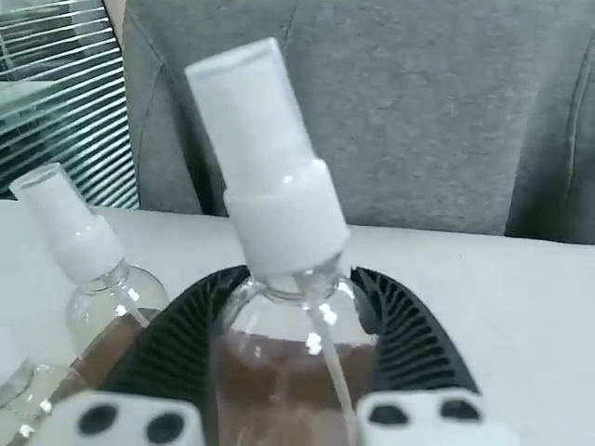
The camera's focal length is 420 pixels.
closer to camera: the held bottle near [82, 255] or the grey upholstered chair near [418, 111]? The held bottle.
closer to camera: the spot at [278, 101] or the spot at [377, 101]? The spot at [278, 101].
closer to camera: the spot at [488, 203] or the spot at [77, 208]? The spot at [77, 208].
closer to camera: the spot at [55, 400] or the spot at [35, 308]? The spot at [55, 400].
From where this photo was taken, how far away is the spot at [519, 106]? 31.9cm.
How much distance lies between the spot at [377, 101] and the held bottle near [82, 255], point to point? 24.8cm.
